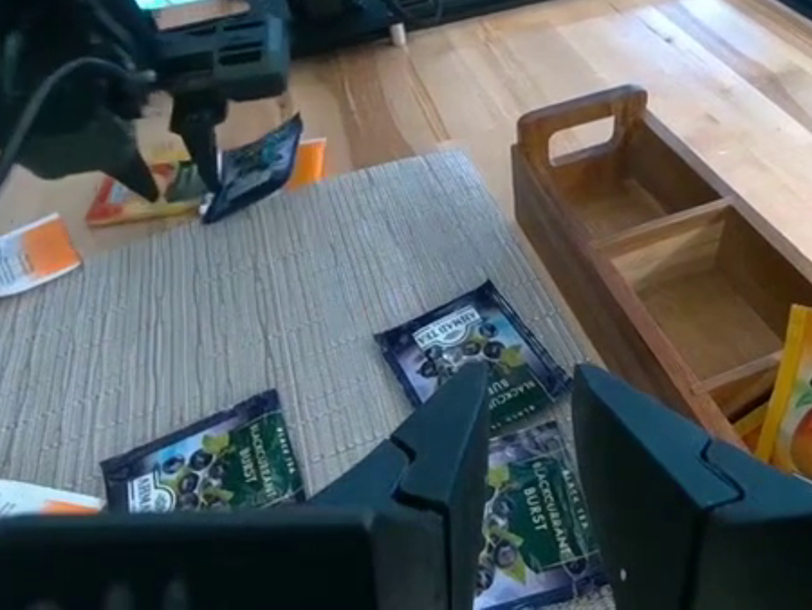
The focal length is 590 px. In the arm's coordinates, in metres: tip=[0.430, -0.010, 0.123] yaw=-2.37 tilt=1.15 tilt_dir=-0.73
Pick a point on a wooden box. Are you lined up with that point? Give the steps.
Wooden box: at (679, 284)
Going straight down, the gripper lands at: (568, 605)
Error right in the picture: about 0.065 m
Error up in the picture: about 0.130 m
Picture right, in the arm's axes = (cos(yaw), sin(yaw)) = (cos(-2.37), sin(-2.37)) = (-0.717, -0.697)
Picture up, in the arm's axes = (-sin(yaw), cos(yaw)) = (0.697, -0.717)
Move = error right * picture right + error up * picture up = 0.065 * (-0.717, -0.697) + 0.130 * (0.697, -0.717) = (0.044, -0.139) m
Goal = tip + move = (0.430, -0.010) + (0.044, -0.139) = (0.474, -0.149) m
Distance to move = sqrt(0.044^2 + (-0.139)^2) = 0.146 m
Lined up (within 0.02 m)? 0.146 >= 0.02, so no
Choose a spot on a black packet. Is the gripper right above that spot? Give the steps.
Black packet: at (222, 464)
Going straight down, the gripper lands at: (568, 605)
Error right in the picture: about -0.139 m
Error up in the picture: about 0.056 m
Picture right, in the arm's axes = (cos(yaw), sin(yaw)) = (cos(-2.37), sin(-2.37)) = (-0.717, -0.697)
Picture up, in the arm's axes = (-sin(yaw), cos(yaw)) = (0.697, -0.717)
Move = error right * picture right + error up * picture up = -0.139 * (-0.717, -0.697) + 0.056 * (0.697, -0.717) = (0.139, 0.057) m
Goal = tip + move = (0.430, -0.010) + (0.139, 0.057) = (0.569, 0.047) m
Distance to move = sqrt(0.139^2 + 0.057^2) = 0.150 m
Lined up (within 0.02 m)? 0.150 >= 0.02, so no
